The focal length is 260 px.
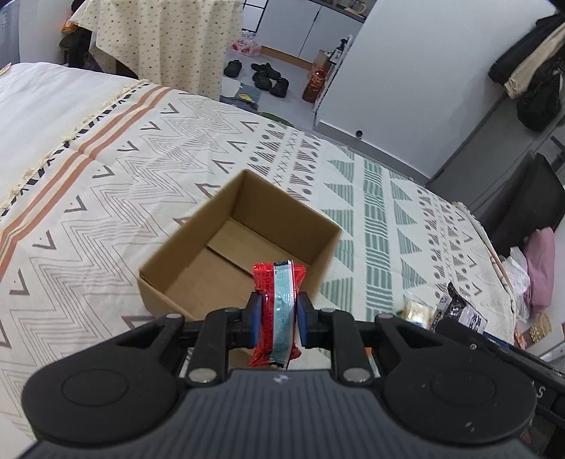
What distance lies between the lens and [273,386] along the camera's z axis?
2.20 inches

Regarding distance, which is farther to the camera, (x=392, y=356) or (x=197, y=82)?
(x=197, y=82)

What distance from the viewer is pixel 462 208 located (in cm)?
72.6

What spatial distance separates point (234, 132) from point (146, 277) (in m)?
0.423

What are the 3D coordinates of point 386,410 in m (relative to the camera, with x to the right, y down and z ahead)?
(0.024, 0.039, 0.046)

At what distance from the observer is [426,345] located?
0.074m

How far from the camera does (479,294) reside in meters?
0.501

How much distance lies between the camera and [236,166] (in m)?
0.488

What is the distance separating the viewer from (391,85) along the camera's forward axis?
124.7 centimetres

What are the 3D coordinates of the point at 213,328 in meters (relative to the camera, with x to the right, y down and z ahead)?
(-0.023, 0.032, 0.084)

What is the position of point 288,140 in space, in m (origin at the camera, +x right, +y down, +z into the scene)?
(0.022, -0.220, 0.586)

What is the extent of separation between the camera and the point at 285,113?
5.066 ft

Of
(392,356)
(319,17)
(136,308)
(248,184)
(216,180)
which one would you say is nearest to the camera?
(392,356)

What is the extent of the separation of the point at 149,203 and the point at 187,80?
0.548 metres

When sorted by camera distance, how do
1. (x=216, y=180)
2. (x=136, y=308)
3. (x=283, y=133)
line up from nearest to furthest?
(x=136, y=308) → (x=216, y=180) → (x=283, y=133)

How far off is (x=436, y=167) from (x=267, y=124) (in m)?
1.491

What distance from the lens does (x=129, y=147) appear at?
0.424m

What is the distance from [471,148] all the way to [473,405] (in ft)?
5.885

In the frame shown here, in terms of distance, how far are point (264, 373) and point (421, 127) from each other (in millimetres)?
1746

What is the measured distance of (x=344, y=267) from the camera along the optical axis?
41.9cm

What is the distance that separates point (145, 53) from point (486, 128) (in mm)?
1769

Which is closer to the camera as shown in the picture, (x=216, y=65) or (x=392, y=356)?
(x=392, y=356)

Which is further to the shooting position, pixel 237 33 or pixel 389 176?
pixel 237 33
